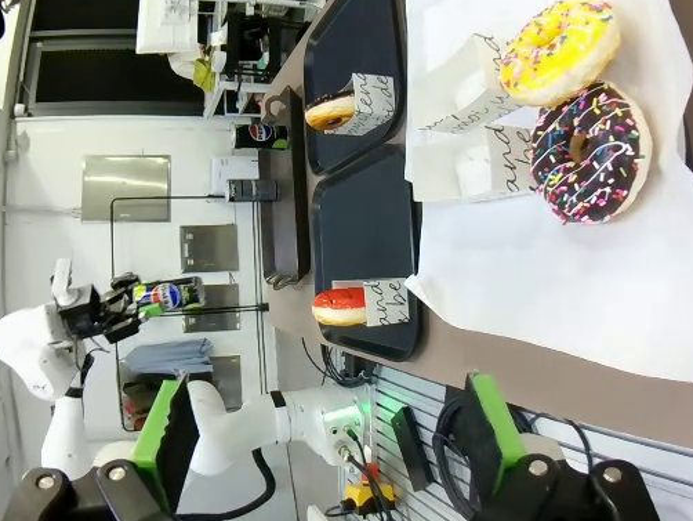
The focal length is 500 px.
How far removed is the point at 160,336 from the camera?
13.253 ft

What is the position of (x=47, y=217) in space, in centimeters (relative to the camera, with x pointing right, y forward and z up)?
(-245.0, 358.7, 34.1)

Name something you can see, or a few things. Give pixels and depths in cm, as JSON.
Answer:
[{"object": "yellow donut", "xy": [559, 47], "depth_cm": 26.1}, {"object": "chocolate-sprinkle donut", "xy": [591, 154], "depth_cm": 27.2}]

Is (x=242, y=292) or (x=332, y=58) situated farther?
(x=242, y=292)

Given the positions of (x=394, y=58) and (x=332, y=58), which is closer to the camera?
(x=394, y=58)

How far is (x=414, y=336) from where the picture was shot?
56.4 cm

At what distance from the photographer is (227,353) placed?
13.929 feet

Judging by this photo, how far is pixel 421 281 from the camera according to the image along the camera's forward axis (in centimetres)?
47.9

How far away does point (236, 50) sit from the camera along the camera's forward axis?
2362 millimetres

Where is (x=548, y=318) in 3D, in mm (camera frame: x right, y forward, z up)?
(150, 350, -43)

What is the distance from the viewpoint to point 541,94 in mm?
273

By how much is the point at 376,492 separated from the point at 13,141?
4.026m

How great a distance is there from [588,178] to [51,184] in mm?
4239

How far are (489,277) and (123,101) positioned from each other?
164.70 inches

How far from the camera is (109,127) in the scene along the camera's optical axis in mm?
3795

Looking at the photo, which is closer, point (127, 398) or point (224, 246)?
point (127, 398)

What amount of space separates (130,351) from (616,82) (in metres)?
4.060

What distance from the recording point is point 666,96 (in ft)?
0.803
